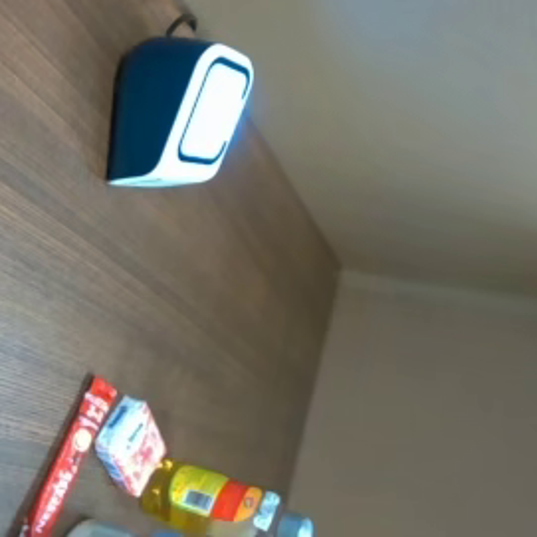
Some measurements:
**Question:** What width must the gripper clear to close on the white barcode scanner? (in mm) Roughly is fine.
**Answer:** 99

